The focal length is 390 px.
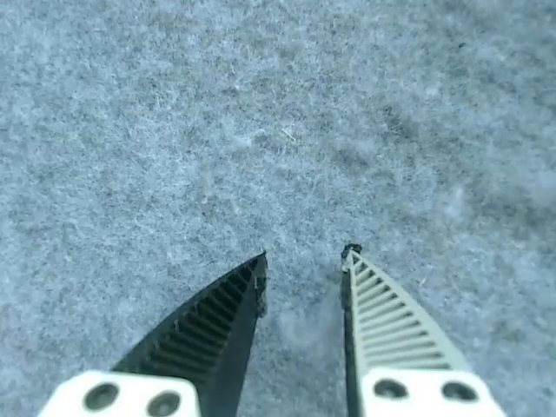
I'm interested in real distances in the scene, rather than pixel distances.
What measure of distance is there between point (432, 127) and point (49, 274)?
0.474ft

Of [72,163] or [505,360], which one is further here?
[72,163]

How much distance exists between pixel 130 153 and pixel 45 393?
0.299ft

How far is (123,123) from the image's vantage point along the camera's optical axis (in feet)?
0.472

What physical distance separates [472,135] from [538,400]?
0.284ft

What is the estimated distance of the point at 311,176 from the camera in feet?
0.442

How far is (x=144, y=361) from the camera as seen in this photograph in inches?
3.22

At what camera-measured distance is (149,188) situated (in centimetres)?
14.1

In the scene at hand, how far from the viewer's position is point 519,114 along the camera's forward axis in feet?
0.421

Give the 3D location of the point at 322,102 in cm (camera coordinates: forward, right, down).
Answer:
(13.6, 1.6, -3.7)

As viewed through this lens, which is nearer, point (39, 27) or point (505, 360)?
point (505, 360)

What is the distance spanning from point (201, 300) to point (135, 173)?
0.063 m

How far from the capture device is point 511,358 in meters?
0.124

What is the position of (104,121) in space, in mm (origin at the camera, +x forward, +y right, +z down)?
(145, -63, -32)

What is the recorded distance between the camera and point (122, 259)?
0.141 m

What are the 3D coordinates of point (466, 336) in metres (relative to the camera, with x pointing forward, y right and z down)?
(0.126, 0.060, 0.041)

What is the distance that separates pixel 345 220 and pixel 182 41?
87 mm

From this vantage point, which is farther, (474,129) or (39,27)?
(39,27)

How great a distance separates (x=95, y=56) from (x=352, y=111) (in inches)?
3.81

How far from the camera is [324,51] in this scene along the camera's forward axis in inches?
5.38

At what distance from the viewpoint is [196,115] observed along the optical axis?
0.141 metres
